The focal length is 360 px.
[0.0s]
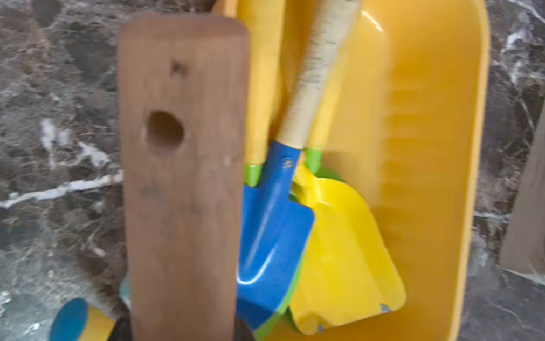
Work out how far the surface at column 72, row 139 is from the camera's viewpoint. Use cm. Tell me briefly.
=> The camera is 19.4 cm from the surface at column 72, row 139.
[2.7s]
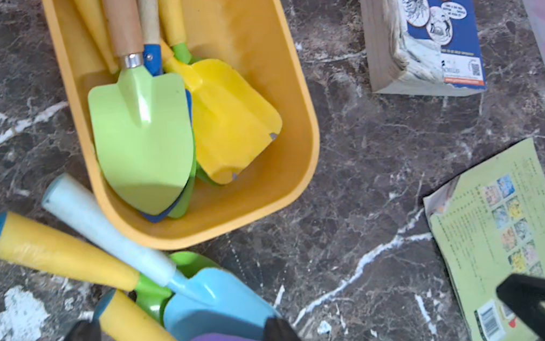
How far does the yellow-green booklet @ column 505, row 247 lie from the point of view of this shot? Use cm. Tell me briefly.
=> Roughly 46.8 cm from the viewpoint.
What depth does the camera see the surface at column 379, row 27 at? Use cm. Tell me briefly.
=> Depth: 38.6 cm.
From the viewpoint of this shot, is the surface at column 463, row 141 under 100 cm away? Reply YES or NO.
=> YES
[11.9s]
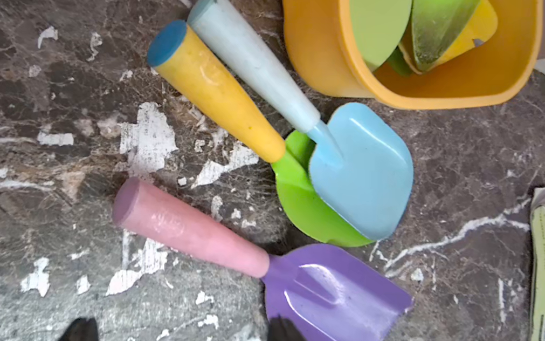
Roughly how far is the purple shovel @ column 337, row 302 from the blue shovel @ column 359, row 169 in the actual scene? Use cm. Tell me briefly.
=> Roughly 8.4 cm in a straight line.
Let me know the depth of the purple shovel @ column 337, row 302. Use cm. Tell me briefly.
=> I'd estimate 26.2 cm.
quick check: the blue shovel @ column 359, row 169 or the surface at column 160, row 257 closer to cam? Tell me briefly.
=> The surface at column 160, row 257 is nearer.
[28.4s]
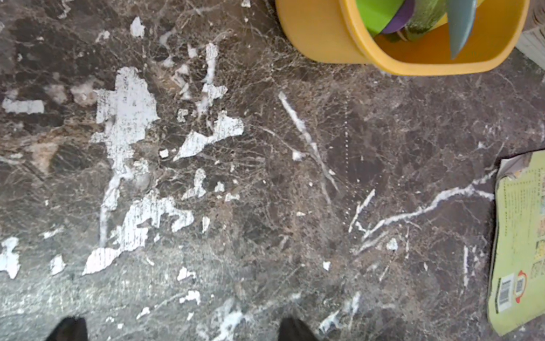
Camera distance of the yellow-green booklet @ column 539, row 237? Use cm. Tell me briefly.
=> It's roughly 49.0 cm from the lens.
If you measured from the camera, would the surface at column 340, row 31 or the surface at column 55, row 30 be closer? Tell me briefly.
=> Should be the surface at column 55, row 30.
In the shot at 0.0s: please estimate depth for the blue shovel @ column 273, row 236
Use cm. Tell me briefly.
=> Looks like 23.6 cm.
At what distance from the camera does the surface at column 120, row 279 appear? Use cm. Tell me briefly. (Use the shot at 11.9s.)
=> Estimated at 19.9 cm.
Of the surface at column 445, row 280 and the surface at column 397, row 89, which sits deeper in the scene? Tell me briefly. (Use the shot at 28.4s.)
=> Farther: the surface at column 445, row 280
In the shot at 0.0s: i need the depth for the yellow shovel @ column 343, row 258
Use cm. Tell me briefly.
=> Depth: 26.0 cm.
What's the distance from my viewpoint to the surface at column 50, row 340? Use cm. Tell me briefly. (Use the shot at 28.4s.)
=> The surface at column 50, row 340 sits about 7.7 cm away.
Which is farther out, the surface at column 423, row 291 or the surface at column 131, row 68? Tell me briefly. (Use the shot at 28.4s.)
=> It's the surface at column 423, row 291.
